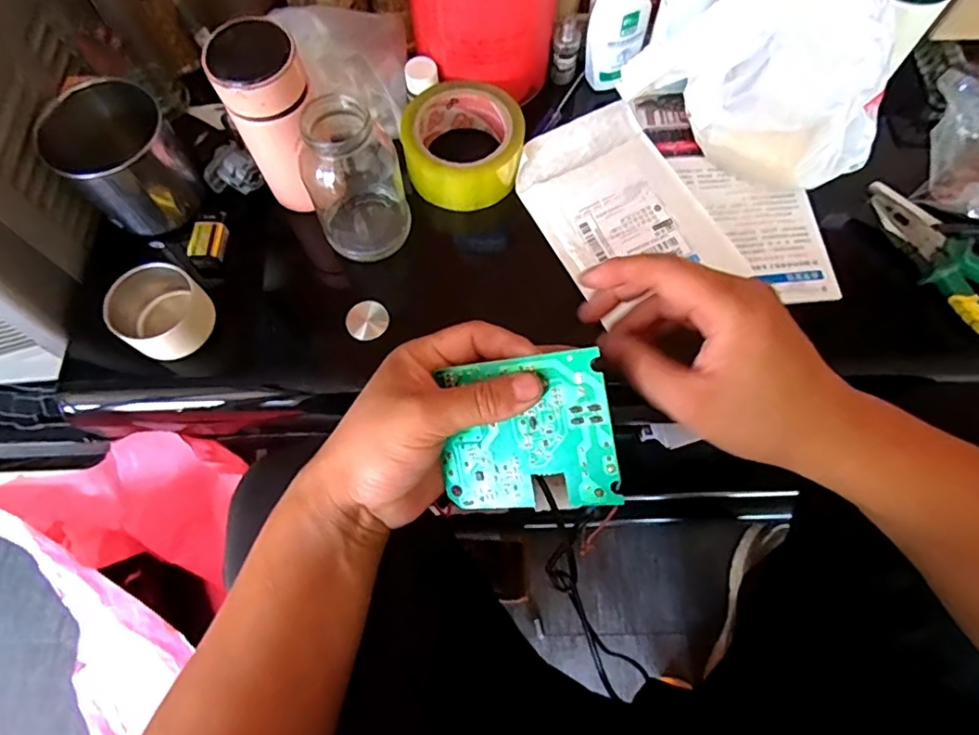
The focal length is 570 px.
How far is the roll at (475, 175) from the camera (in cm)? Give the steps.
Edges: (462, 80), (462, 212)
Real size ≈ 11.6 cm
Size in the image = 212 − 80 = 132 px
Distance = focal length × real size ÷ size in the image = 570 × 11.6 ÷ 132 = 50.1 cm
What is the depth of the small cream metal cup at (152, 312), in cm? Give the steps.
Edges: (121, 275), (197, 351)
Real size ≈ 8.4 cm
Size in the image = √((197 − 121)² + (351 − 275)²) = 107 px
Distance = focal length × real size ÷ size in the image = 570 × 8.4 ÷ 107 = 44.7 cm
